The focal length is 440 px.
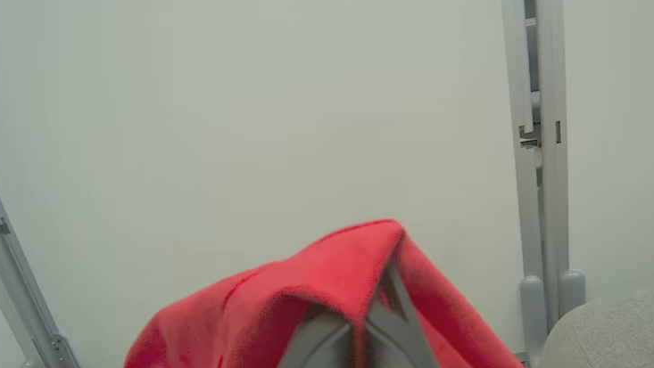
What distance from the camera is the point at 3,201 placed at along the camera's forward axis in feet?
2.691

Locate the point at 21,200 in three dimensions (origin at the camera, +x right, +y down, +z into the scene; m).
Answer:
(-0.558, 0.030, 0.814)

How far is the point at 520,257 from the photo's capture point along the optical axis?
0.703 m

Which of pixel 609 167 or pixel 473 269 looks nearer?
pixel 609 167

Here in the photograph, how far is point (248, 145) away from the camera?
72.7cm

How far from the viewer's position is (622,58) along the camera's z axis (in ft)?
1.992

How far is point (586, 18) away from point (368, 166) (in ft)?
1.216

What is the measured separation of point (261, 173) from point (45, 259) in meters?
0.470

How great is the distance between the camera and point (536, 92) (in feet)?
2.135

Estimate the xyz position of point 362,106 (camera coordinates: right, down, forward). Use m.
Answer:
(0.057, -0.119, 0.686)

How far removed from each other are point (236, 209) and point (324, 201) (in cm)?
15.3

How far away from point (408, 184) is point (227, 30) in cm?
36.4

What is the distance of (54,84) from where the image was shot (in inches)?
29.34

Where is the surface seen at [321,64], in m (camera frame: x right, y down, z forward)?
(-0.006, -0.180, 0.679)

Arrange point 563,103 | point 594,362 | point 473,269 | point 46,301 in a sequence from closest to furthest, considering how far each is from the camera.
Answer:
point 594,362 → point 563,103 → point 473,269 → point 46,301

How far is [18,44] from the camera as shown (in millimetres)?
735

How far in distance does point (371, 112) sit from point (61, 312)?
0.725 meters

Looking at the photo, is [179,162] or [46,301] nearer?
[179,162]

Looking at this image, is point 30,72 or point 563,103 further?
point 30,72

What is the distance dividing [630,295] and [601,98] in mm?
317

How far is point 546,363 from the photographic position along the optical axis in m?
0.450

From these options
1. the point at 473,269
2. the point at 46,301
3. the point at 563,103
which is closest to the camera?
the point at 563,103

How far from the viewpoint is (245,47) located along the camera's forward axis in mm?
688
